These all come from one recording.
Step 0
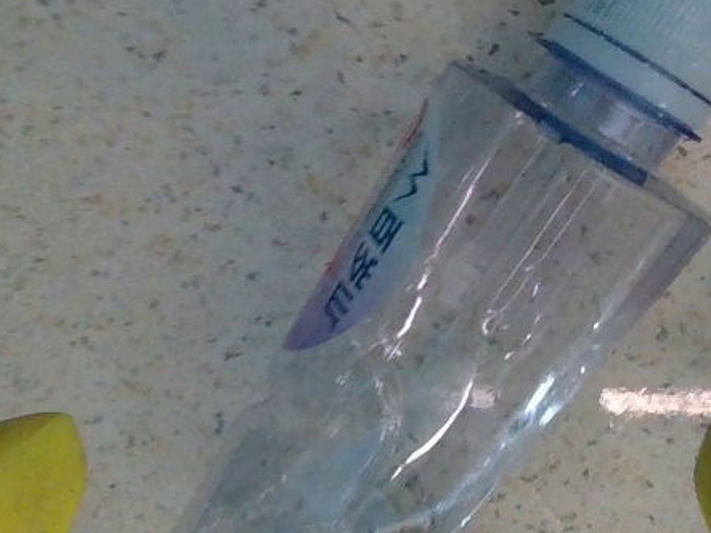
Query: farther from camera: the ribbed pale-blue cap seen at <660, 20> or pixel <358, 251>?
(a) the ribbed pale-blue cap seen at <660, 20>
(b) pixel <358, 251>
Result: b
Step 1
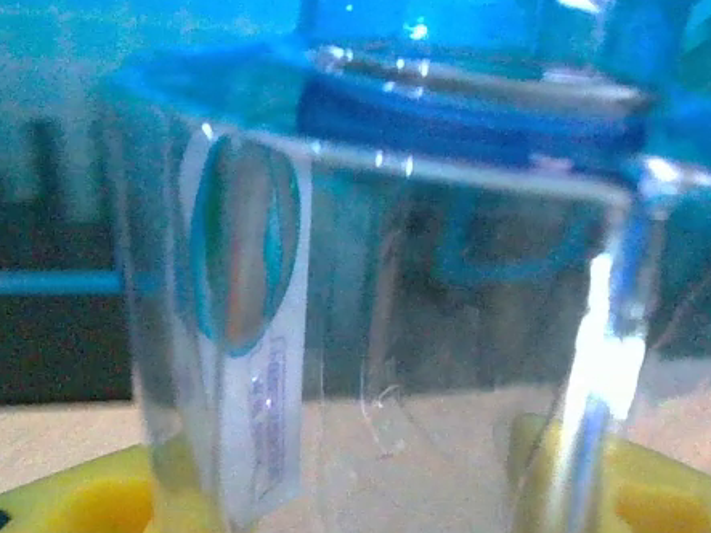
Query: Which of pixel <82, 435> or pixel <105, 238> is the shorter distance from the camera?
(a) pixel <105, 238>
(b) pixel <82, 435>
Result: a
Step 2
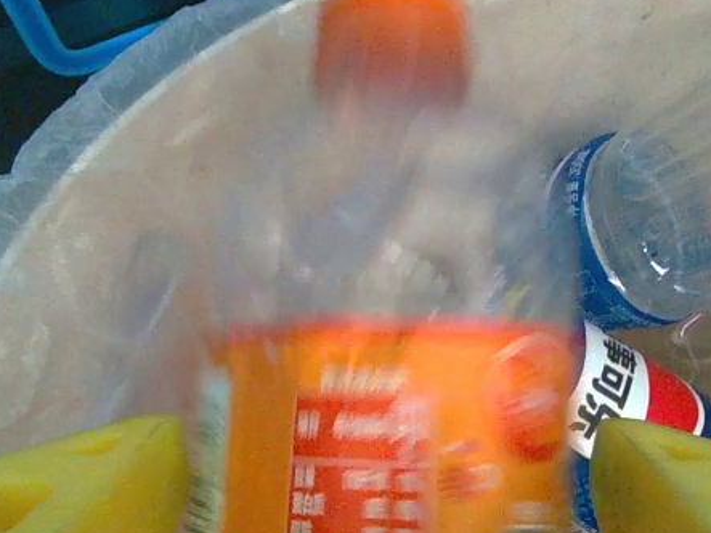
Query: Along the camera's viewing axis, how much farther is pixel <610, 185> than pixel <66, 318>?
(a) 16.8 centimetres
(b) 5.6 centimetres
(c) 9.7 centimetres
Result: b
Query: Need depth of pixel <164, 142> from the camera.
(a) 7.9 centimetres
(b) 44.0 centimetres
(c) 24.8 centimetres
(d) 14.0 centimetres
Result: d
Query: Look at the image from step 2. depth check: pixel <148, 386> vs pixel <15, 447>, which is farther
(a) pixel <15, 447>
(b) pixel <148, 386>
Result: b
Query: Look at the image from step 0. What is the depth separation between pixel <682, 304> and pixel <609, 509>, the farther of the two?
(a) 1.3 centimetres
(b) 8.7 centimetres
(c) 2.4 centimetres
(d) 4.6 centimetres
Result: c
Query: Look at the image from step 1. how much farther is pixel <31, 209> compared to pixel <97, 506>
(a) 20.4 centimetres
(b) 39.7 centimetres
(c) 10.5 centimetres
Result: b
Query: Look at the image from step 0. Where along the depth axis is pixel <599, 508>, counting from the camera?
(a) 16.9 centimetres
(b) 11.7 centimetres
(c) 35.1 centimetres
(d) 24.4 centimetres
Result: a
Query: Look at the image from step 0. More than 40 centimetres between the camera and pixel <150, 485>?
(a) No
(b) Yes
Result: a
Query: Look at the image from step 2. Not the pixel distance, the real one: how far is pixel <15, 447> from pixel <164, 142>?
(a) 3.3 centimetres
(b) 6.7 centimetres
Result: b
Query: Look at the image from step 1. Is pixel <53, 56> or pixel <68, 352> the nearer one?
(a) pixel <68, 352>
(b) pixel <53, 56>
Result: b
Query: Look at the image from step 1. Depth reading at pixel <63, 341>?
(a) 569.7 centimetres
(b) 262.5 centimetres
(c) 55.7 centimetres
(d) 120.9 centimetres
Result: c
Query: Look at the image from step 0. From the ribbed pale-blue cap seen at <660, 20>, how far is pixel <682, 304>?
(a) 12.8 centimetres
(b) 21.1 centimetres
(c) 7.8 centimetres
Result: c
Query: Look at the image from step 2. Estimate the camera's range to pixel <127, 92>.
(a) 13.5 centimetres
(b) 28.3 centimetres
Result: a
